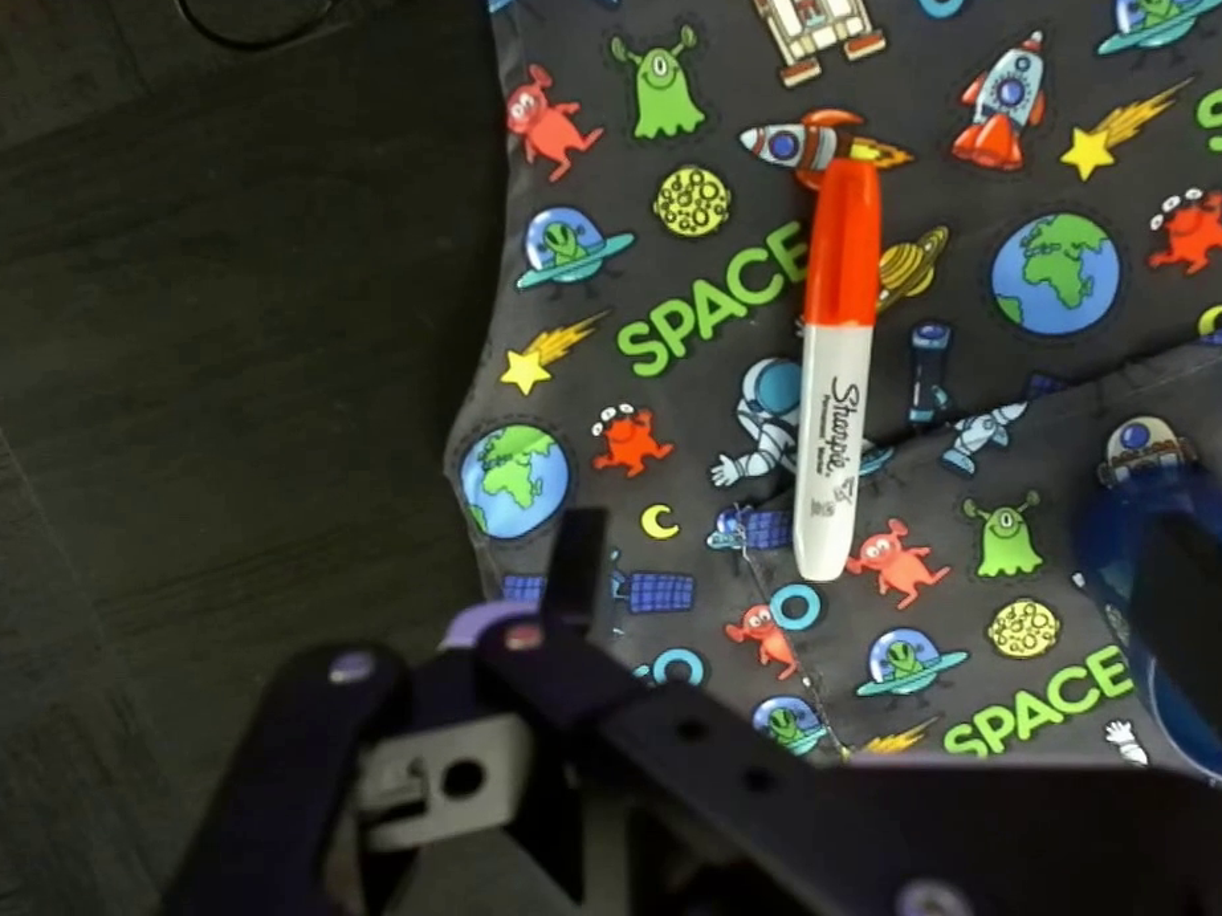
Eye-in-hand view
In this image, is the pen narrower than 50 millimeters?
yep

Find the distance between the pen and the camera.
297 millimeters

Tell me the actual length of the pen.
137 millimeters

